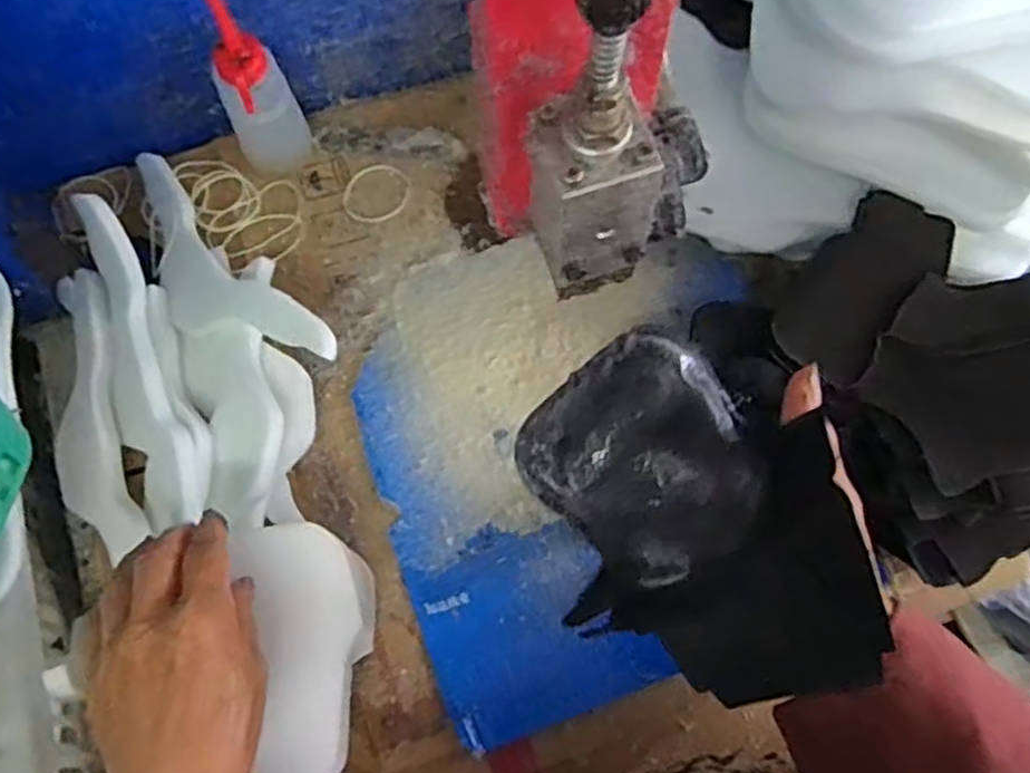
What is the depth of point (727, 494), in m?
0.357
